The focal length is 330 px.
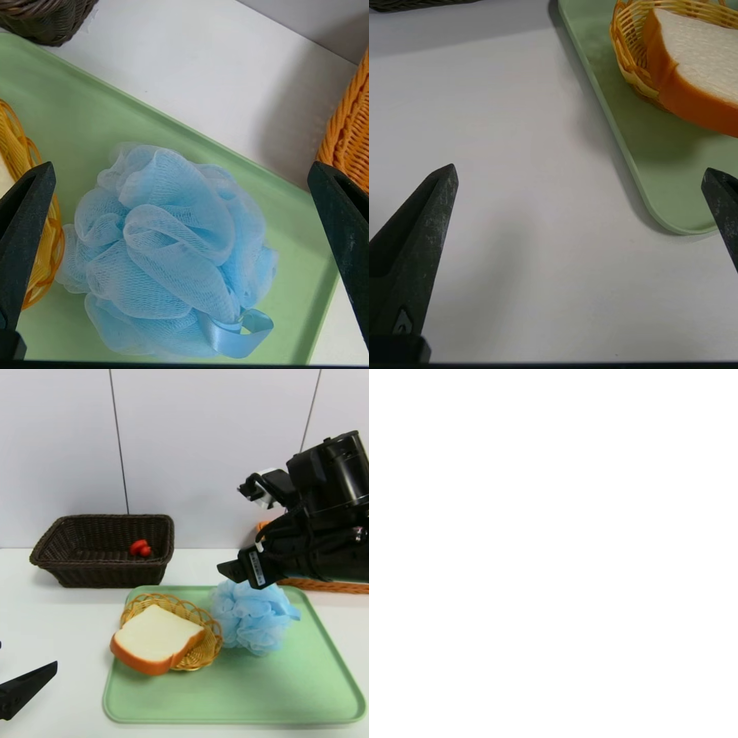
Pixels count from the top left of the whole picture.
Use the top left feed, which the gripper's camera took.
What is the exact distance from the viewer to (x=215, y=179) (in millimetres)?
206

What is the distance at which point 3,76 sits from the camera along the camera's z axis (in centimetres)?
28.6

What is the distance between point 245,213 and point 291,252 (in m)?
0.13

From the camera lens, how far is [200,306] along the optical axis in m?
0.17

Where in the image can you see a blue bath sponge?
(164, 251)

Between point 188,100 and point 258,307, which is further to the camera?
point 188,100

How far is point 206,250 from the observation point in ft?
0.56

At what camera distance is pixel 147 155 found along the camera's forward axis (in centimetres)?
19.7

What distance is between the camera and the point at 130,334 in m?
0.20

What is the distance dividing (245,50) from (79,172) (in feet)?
0.69

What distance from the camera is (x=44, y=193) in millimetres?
104

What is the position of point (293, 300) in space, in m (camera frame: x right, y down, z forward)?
(0.092, 0.098, 0.291)

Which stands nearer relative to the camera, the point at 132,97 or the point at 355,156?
the point at 132,97

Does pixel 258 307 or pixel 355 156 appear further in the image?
pixel 355 156

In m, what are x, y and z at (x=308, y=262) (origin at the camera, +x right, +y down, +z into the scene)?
(0.108, 0.069, 0.302)

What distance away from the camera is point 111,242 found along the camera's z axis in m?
0.19

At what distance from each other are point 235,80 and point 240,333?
24.1cm

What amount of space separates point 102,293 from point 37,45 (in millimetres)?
242
